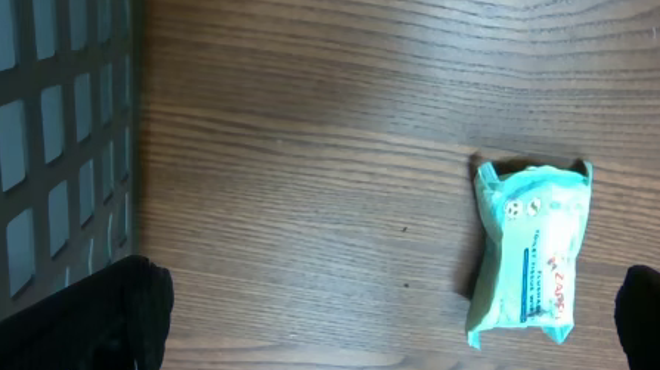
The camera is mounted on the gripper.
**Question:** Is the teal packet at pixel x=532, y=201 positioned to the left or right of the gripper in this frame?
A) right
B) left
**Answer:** A)

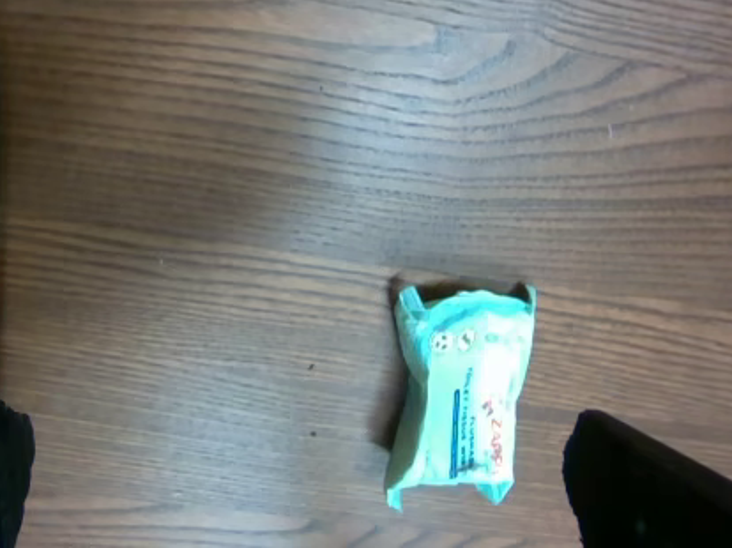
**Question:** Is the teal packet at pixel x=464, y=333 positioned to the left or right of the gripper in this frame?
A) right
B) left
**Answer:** A)

